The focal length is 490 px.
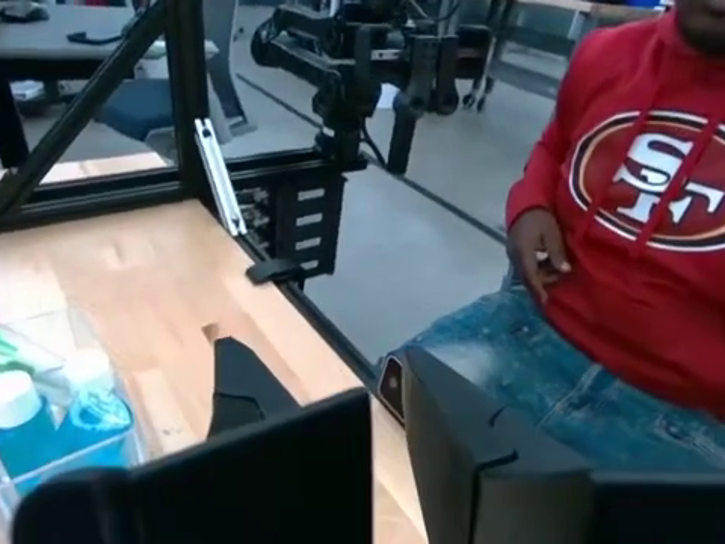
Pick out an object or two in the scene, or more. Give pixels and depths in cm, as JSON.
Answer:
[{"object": "red hoodie", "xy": [669, 198], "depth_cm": 59.9}]

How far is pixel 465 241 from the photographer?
2539 mm

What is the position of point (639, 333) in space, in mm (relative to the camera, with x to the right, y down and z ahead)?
(372, 82, 657)

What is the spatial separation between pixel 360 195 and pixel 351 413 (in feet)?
9.246

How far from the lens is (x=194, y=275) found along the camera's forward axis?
0.521 meters

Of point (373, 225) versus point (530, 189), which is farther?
point (373, 225)

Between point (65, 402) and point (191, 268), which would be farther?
point (191, 268)

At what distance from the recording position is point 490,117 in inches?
178.47

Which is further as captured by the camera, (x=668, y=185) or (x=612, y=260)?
(x=612, y=260)

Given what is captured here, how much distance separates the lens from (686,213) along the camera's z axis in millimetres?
589

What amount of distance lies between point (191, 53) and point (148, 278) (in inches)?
10.27

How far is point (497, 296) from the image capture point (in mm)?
900

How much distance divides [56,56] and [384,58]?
0.793 meters

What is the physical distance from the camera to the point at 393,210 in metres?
2.729

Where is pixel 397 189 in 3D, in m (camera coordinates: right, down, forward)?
(0.214, -0.499, 2.979)

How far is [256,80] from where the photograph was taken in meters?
3.886

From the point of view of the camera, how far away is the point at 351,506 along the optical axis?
0.068m

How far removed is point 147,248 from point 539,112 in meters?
4.785
